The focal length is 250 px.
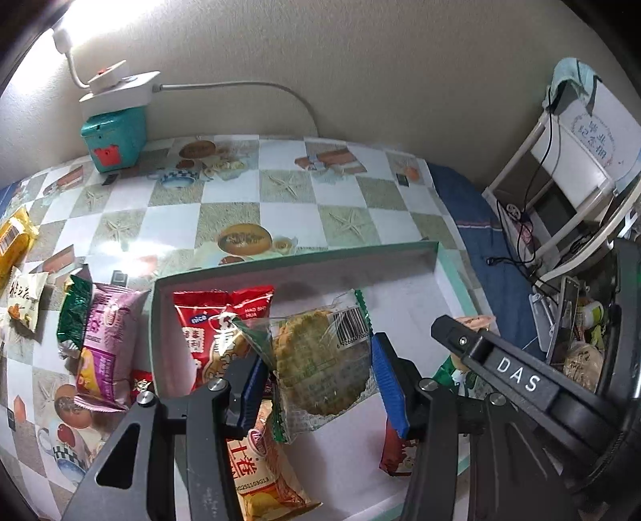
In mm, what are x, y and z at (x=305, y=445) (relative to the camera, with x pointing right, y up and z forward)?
(-11, -129, 154)

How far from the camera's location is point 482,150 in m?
0.41

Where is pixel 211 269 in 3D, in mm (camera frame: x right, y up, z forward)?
(-82, 4, 174)

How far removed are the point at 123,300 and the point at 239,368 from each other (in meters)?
0.13

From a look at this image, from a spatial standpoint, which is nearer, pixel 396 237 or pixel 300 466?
pixel 300 466

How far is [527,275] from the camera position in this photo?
354 mm

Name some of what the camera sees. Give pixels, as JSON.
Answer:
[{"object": "white pack", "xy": [24, 301]}, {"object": "pink pack", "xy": [108, 345]}, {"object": "clear-wrapped round biscuit", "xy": [321, 361]}, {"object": "yellow pack", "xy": [12, 245]}, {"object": "green pack", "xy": [74, 317]}, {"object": "teal box", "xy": [114, 136]}]

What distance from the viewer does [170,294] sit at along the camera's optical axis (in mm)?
169

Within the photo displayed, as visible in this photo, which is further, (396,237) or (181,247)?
(396,237)

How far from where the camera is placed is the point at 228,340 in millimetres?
142

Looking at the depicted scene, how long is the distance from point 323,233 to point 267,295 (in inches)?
4.73

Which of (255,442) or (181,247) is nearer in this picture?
(255,442)

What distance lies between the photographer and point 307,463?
146mm

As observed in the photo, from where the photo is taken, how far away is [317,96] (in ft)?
0.96

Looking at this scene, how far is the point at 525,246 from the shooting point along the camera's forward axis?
395 millimetres

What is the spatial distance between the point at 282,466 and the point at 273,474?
0.01 m

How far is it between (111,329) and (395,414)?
182mm

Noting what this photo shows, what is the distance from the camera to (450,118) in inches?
13.50
